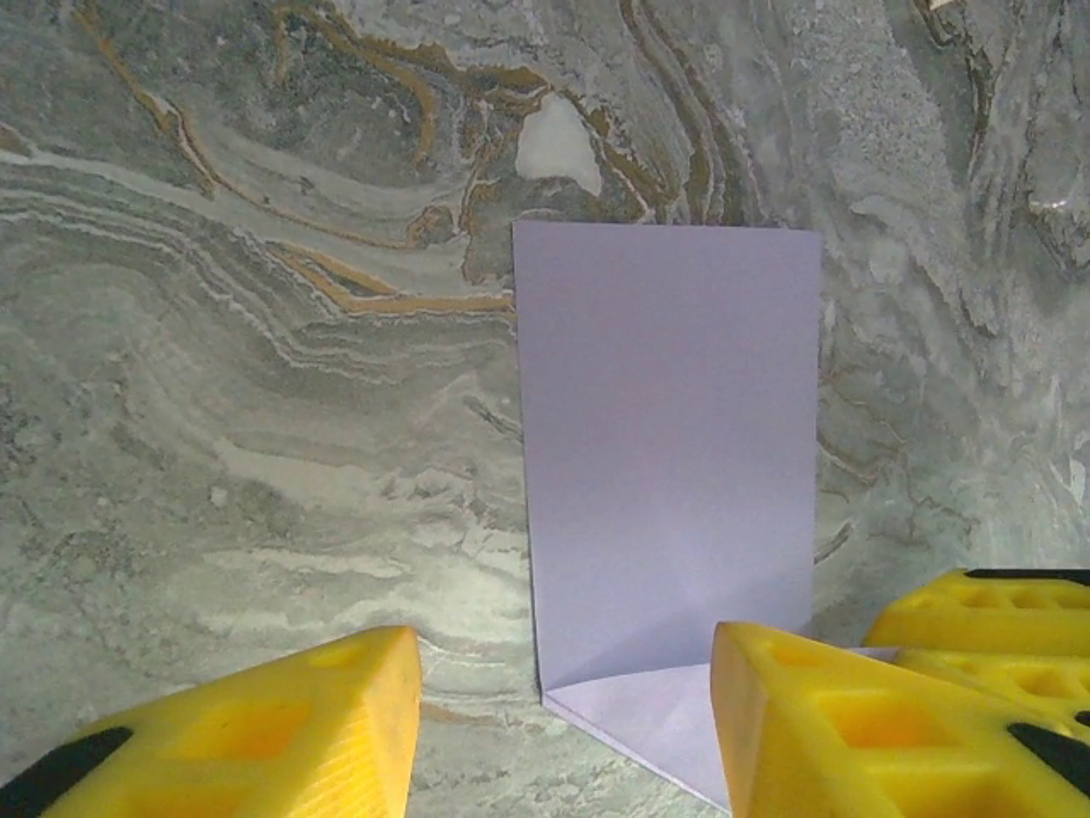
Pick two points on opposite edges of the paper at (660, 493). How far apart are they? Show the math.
Real span ≈ 13.3 cm
Endpoints: (653, 769), (668, 227)
Span in the image = sqrt((668 - 653)^2 + (769 - 227)^2) = 542 px
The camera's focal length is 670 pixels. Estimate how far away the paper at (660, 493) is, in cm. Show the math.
Distance from the camera = focal length * real span / span in the image = 670 * 13.3 / 542 = 16.4 cm
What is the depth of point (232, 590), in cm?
10.4
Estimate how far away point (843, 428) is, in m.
0.206
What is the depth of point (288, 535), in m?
0.108
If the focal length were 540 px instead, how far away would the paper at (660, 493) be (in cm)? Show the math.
Distance from the camera = focal length * real span / span in the image = 540 * 13.3 / 542 = 13.3 cm
